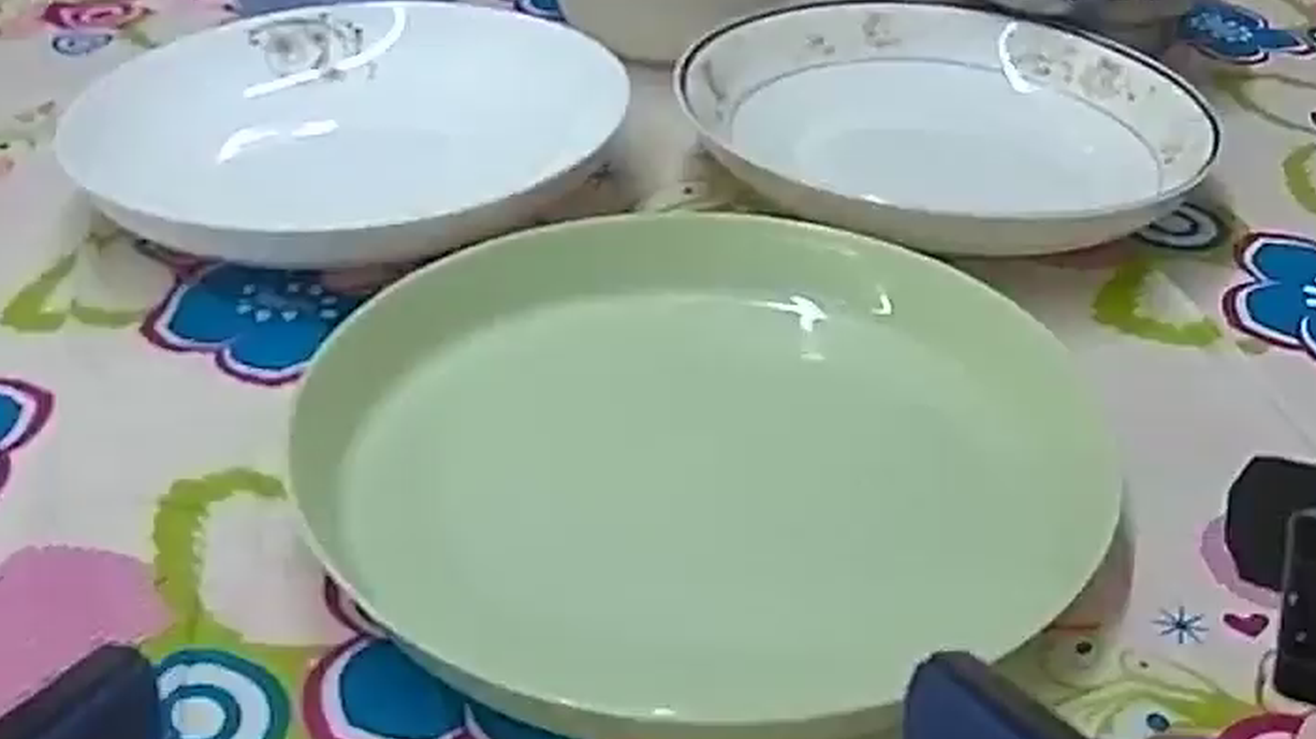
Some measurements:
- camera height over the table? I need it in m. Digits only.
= 0.191
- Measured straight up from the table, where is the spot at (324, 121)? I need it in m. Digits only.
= 0.000
